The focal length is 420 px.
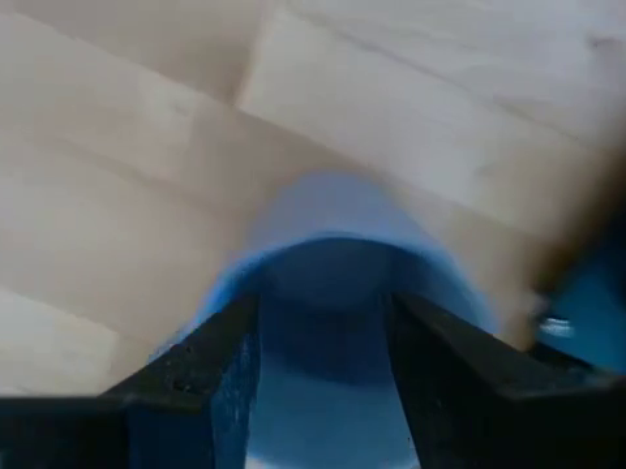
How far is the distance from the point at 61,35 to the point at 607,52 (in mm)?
232

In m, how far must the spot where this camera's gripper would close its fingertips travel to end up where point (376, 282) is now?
0.100

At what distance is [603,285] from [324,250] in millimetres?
128

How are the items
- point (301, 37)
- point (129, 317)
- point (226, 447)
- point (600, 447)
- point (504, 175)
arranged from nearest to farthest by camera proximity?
point (600, 447), point (226, 447), point (301, 37), point (504, 175), point (129, 317)

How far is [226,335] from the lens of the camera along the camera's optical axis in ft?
0.247

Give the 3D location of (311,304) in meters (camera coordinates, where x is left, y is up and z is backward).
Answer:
(0.001, -0.034, -0.209)

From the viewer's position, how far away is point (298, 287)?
0.208 meters

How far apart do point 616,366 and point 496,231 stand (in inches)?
3.43

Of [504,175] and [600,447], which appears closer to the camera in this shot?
[600,447]

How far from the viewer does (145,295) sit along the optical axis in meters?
0.228

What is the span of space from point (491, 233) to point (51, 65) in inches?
8.67

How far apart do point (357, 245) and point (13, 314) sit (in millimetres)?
203

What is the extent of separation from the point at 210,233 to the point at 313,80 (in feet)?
0.294

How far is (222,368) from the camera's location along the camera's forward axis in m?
0.064

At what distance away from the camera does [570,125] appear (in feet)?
0.627

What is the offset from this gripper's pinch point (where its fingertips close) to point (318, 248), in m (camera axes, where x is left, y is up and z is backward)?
(0.001, 0.012, -0.094)

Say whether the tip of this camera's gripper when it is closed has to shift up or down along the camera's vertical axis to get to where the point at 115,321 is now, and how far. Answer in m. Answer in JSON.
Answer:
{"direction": "down", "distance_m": 0.031}

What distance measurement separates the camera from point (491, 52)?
181 millimetres

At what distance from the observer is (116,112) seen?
0.630ft

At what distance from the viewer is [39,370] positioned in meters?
0.250

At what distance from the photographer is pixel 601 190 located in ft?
0.661

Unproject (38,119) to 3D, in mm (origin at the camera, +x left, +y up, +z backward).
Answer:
(131, 55, -194)

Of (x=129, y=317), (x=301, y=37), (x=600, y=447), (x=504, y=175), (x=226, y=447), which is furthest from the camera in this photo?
(x=129, y=317)

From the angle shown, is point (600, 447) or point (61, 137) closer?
point (600, 447)

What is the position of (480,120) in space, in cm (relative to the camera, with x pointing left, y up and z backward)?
(-7.3, 5.0, -19.1)

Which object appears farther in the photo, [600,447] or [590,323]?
[590,323]

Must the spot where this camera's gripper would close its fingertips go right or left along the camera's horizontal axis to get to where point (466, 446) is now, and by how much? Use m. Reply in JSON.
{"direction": "right", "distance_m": 0.022}
